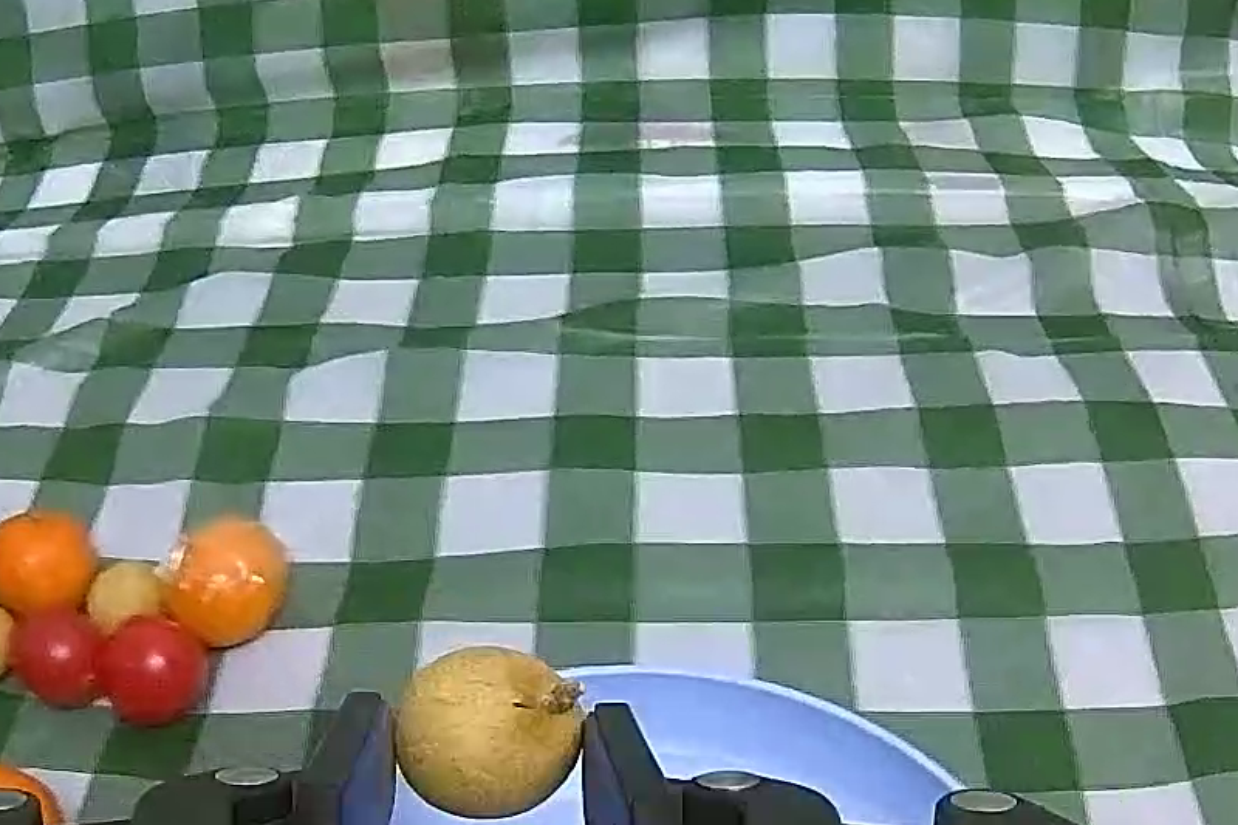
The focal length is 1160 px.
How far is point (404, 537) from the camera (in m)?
0.361
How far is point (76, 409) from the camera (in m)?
0.422
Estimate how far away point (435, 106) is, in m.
0.548
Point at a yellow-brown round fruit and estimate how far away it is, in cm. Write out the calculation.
Pixel: (489, 731)
Edge pixels: (470, 819), (502, 647)
Size in pixels = √((502 − 470)² + (819 − 647)²) = 175 px
Actual size ≈ 2.2 cm
Distance from the camera = focal length × actual size / size in pixels = 1160 × 2.2 / 175 = 14.6 cm
